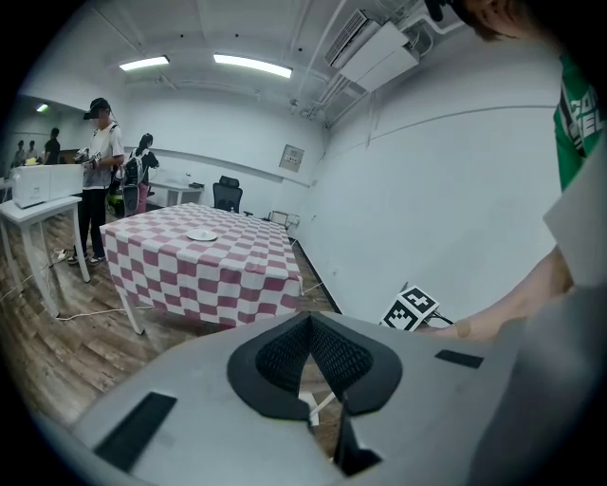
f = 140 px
* **measured depth of point 278,289 (centimeters):** 58
* **point 364,123 depth value (centimeters):** 172
* **depth reading for point 371,155 (centimeters):** 152
* **point 273,142/point 411,192 farther from lens:** point 273,142
